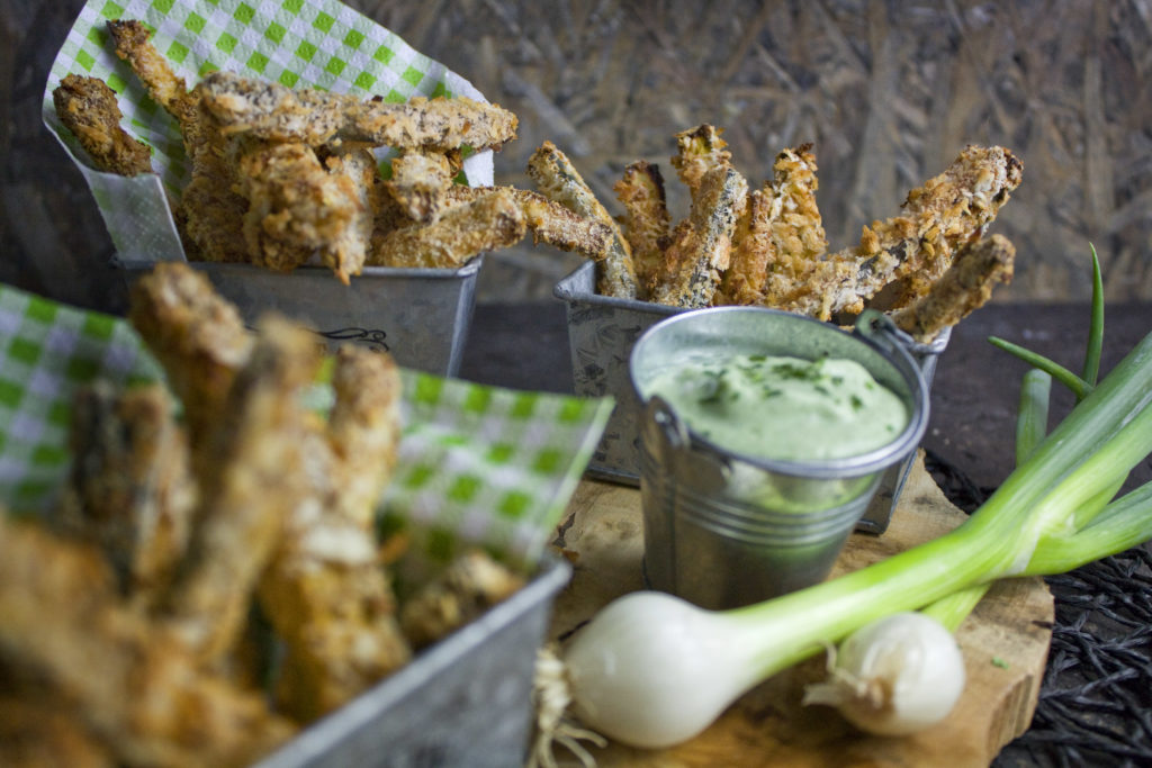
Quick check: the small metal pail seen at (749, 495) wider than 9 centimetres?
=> no
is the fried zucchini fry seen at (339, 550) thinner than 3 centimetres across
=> yes
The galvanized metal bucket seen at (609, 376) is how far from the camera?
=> ~40 centimetres
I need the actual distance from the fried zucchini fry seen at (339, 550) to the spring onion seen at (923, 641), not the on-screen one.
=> ~14 centimetres
